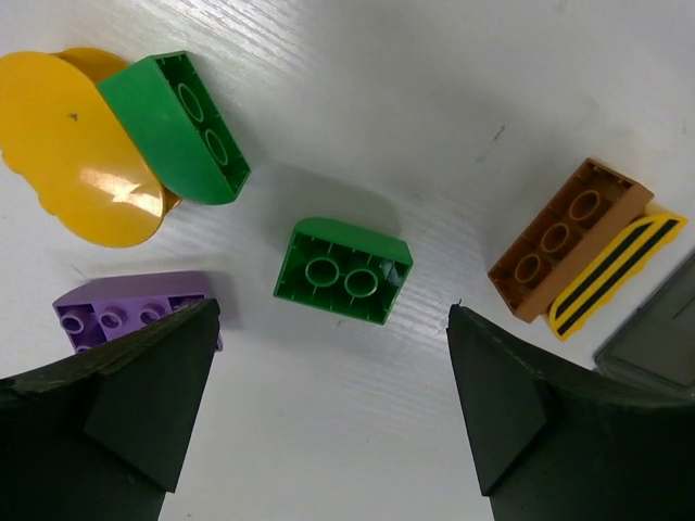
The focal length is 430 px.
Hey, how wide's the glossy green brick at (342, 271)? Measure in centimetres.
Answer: 4.7 cm wide.
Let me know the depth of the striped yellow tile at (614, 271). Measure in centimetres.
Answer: Its depth is about 15.9 cm.
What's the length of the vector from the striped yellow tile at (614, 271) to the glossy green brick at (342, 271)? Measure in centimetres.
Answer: Close to 10.2 cm.
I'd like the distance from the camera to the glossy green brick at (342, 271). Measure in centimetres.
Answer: About 16.8 cm.
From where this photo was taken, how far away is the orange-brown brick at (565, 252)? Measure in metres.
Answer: Maybe 0.163 m.
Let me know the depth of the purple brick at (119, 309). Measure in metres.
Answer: Looks like 0.173 m.
